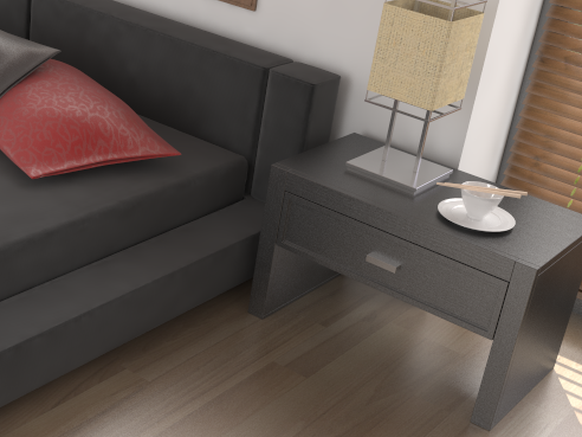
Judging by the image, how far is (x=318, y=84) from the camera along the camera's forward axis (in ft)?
9.15

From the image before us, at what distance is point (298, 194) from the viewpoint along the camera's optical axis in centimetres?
257

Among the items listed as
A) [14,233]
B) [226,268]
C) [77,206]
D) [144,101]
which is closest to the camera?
[14,233]

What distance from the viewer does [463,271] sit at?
7.81 ft

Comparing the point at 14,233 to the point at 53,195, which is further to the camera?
the point at 53,195

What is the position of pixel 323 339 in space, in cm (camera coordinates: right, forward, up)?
(8, 270, -31)

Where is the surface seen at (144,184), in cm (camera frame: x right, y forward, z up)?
(-37, 265, 9)

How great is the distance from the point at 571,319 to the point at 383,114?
31.4 inches

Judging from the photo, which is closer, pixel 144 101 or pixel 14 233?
pixel 14 233

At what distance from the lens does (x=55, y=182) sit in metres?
2.57

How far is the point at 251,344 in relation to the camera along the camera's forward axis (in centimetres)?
262

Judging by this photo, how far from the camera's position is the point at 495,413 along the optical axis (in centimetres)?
243

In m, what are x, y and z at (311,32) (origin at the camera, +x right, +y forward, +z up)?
(0.06, 2.96, 0.52)

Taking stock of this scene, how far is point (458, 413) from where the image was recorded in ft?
8.17

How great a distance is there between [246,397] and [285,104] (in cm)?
84

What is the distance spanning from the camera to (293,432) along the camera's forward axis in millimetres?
2311

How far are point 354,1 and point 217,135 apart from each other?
0.53 meters

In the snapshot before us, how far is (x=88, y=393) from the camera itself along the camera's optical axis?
91.2 inches

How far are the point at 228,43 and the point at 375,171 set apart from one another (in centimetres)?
66

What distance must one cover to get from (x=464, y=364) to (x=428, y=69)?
77 cm

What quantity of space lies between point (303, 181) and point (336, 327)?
0.44 meters

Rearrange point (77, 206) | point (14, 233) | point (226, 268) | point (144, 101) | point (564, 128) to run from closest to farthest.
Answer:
point (14, 233)
point (77, 206)
point (226, 268)
point (564, 128)
point (144, 101)

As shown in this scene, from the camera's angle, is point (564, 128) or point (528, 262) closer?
point (528, 262)
